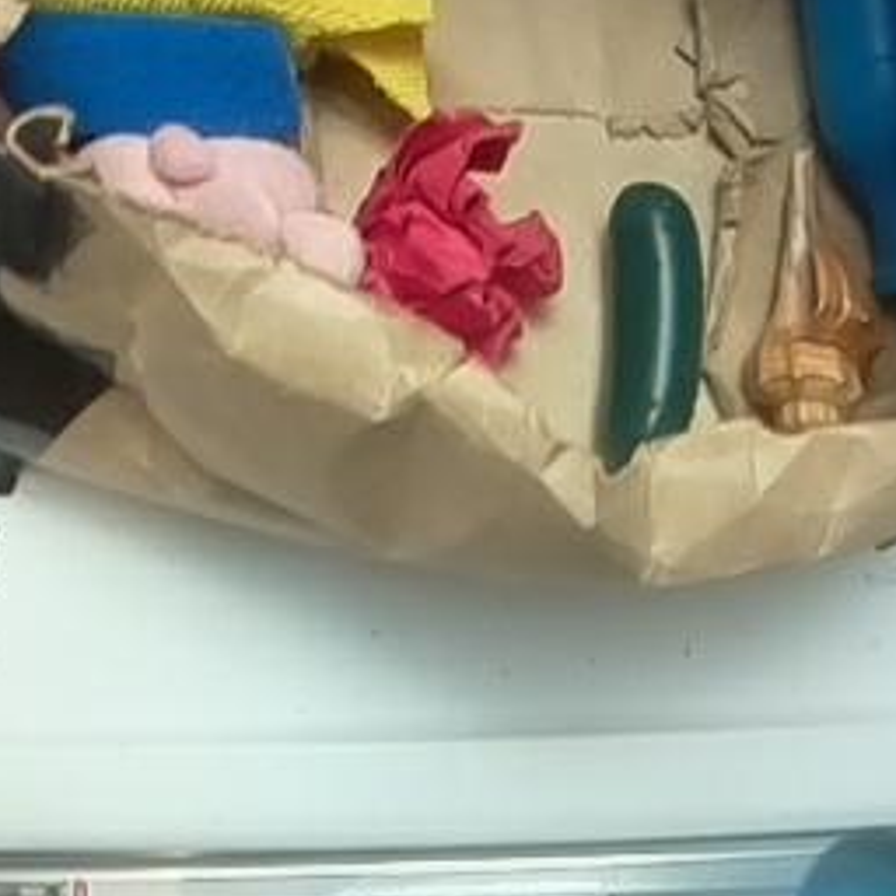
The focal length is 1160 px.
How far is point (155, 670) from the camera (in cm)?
29.1
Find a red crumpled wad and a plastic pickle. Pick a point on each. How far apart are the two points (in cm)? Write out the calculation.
Red crumpled wad: at (460, 232), depth ≈ 25.9 cm
Plastic pickle: at (649, 320), depth ≈ 27.6 cm
Offset in the image plane ≈ 5.0 cm
Depth offset = 27.6 - 25.9 = 1.7 cm
Total distance = sqrt(offset in the image plane^2 + depth offset^2) = sqrt(5.0^2 + 1.7^2) = 5.3 cm
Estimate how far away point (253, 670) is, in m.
0.29
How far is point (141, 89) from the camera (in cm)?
26.4
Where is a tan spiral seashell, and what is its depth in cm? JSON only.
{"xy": [810, 327], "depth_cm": 26.9}
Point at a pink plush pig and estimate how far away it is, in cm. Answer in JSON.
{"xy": [201, 180], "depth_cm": 26.0}
